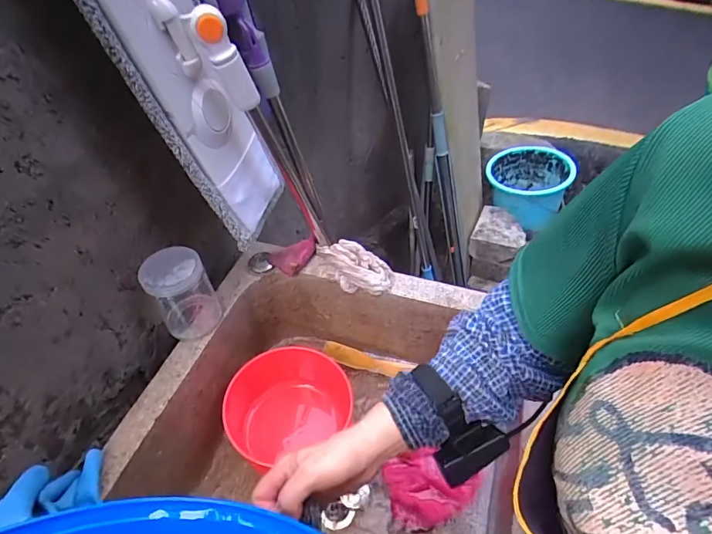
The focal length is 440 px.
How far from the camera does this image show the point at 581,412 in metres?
0.251

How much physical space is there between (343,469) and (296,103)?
834 mm

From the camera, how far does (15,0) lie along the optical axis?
15.35 inches

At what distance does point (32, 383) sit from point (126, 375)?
0.156 meters

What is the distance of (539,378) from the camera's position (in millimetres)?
404

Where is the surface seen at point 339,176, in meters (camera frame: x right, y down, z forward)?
(-0.050, -0.272, 1.322)

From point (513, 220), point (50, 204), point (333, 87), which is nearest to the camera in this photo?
point (50, 204)

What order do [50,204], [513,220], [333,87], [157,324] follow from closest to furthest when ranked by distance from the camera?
[50,204] < [157,324] < [333,87] < [513,220]

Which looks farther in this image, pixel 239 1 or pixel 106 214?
pixel 239 1

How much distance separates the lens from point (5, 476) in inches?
18.93

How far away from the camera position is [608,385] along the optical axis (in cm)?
24.1

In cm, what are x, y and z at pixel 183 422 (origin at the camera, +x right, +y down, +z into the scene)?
(-24.9, 22.4, 63.7)

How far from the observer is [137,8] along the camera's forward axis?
448 mm

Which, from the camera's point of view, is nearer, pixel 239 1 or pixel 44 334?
pixel 44 334

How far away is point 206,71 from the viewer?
0.529m

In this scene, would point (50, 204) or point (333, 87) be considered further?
point (333, 87)

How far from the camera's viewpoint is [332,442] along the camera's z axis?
394 millimetres

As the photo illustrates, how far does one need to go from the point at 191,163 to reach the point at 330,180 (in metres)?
0.802

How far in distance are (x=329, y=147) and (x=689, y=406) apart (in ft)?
3.666

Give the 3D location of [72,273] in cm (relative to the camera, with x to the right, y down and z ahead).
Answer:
(-32.7, 0.8, 50.9)

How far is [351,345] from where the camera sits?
0.873 metres

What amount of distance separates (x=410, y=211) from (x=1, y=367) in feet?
4.500

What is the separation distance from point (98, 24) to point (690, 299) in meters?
0.512
